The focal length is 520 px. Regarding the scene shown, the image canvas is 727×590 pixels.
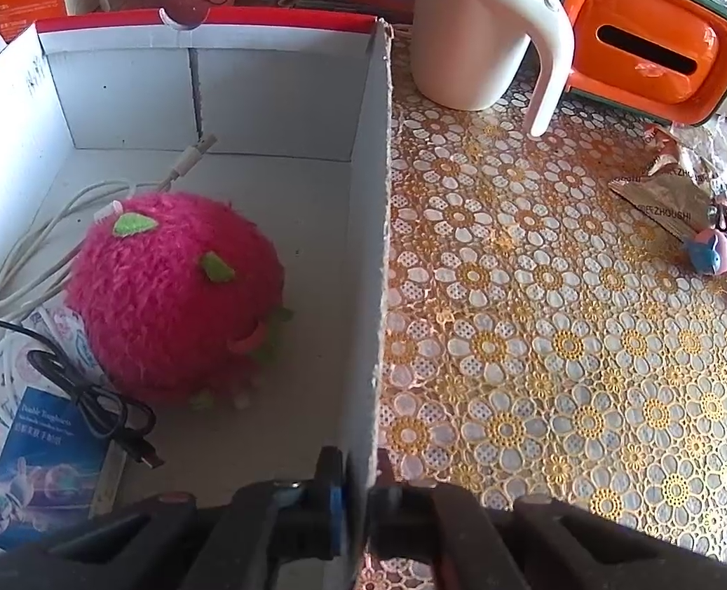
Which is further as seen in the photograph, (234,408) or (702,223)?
(702,223)

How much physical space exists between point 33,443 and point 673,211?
1.415 ft

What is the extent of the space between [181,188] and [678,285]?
0.341 m

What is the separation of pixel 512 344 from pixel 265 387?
0.442 ft

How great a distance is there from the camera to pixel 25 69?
241 millimetres

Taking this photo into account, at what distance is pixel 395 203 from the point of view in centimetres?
32.9

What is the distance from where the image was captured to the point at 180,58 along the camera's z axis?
0.880ft

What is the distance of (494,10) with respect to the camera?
30.5cm

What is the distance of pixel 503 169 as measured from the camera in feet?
1.186

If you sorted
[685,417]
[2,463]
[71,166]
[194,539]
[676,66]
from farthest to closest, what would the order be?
[676,66] → [71,166] → [685,417] → [2,463] → [194,539]

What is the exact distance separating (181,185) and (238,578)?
29.2 centimetres

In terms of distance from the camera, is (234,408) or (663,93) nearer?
(234,408)

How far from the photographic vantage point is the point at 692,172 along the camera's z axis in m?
0.344

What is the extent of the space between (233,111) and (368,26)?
0.099 meters

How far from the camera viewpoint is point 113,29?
0.245m

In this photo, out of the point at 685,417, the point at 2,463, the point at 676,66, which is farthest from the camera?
the point at 676,66

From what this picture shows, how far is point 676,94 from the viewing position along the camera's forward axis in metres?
0.394

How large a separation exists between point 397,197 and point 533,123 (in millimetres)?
123

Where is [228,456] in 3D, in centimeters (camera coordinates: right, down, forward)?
(-6.1, 7.2, 22.2)

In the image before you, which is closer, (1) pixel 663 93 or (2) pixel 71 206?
(2) pixel 71 206

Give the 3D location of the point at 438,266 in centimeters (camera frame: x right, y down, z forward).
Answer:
(4.4, -1.7, 30.4)

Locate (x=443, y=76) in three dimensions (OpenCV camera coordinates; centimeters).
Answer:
(6.0, -16.8, 37.3)

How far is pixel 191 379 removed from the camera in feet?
0.636
